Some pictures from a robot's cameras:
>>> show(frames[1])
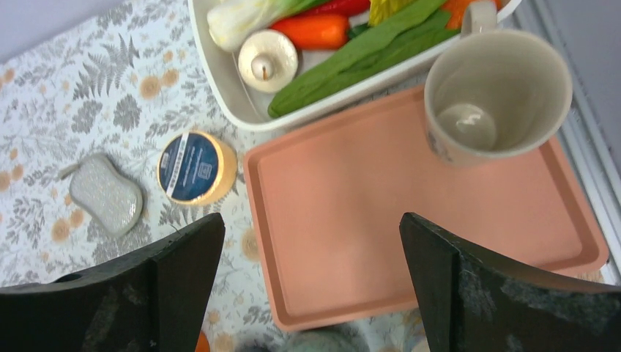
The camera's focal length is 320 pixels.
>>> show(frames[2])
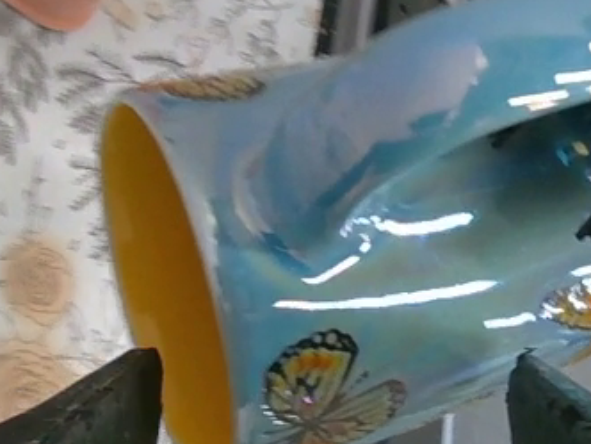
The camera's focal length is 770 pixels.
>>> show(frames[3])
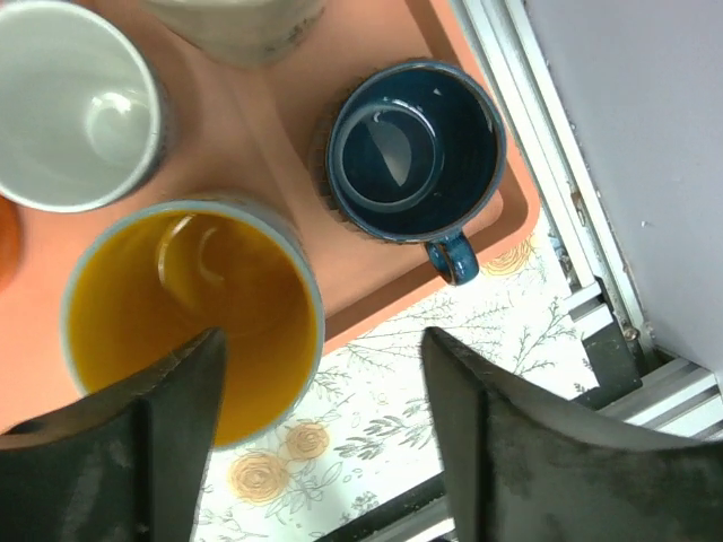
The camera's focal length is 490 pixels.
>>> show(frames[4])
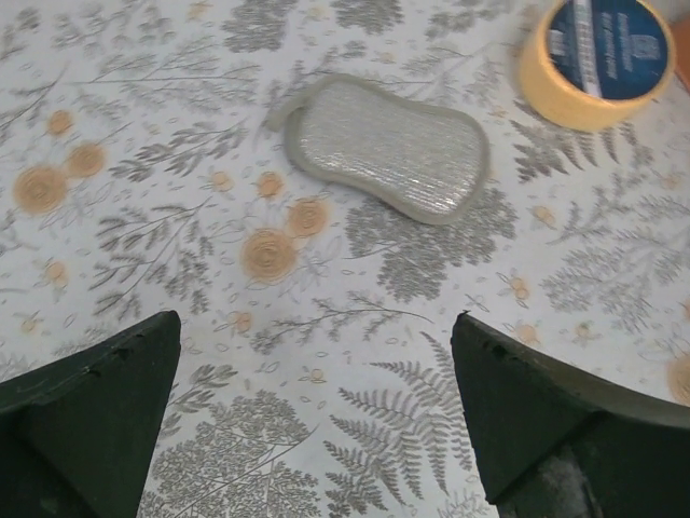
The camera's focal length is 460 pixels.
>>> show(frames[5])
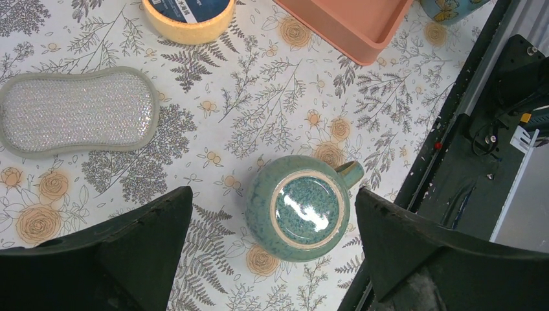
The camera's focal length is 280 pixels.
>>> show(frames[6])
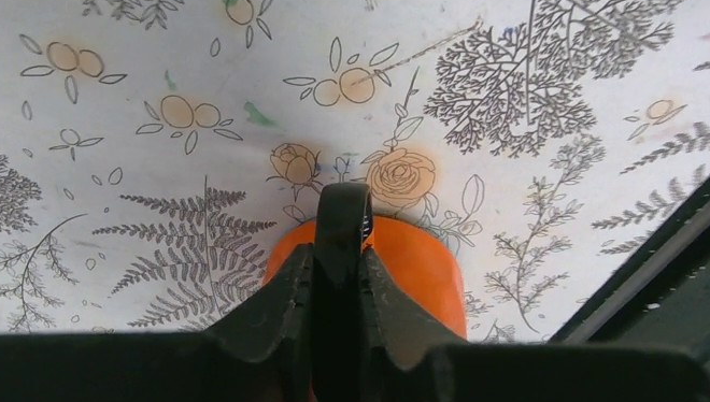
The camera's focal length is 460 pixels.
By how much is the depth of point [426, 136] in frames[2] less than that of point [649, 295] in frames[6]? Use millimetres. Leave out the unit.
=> 137
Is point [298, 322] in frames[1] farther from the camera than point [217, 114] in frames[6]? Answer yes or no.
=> yes
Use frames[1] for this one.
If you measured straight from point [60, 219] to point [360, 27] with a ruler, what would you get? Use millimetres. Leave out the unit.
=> 571
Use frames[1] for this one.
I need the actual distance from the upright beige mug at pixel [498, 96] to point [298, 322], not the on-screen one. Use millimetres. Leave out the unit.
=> 318
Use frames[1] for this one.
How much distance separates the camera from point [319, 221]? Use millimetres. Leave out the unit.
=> 390
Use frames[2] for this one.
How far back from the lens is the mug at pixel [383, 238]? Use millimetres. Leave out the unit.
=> 120
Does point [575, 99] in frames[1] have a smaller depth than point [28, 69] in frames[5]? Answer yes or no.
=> no
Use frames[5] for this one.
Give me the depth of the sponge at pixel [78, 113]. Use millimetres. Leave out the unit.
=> 286
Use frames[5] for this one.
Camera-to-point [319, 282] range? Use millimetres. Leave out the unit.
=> 338
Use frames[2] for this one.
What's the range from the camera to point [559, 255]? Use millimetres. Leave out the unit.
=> 137
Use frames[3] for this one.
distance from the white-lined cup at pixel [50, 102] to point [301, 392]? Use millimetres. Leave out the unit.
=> 164
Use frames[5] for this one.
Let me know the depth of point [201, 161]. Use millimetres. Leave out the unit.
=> 324
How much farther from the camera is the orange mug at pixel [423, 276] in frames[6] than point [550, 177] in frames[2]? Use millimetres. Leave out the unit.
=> 36
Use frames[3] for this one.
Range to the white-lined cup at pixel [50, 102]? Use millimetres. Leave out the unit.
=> 199
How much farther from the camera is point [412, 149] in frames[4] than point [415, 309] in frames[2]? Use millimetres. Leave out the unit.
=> 226
